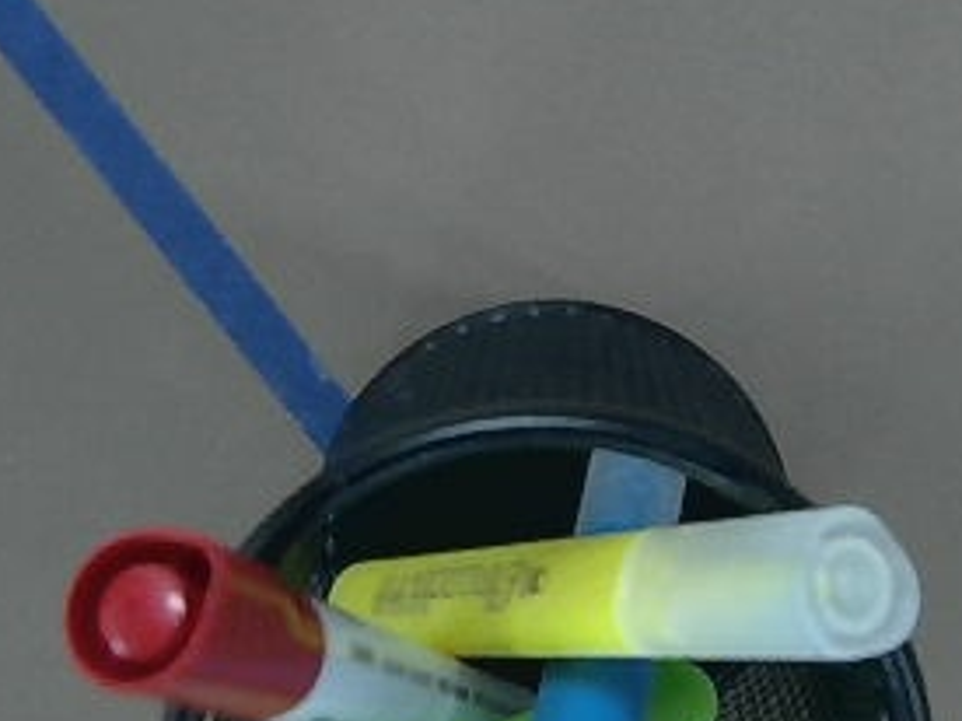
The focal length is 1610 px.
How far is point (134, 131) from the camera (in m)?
0.270
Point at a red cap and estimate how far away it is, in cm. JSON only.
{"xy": [187, 621], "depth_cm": 15.0}
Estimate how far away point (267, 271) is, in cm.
27.4
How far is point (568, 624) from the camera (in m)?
0.202
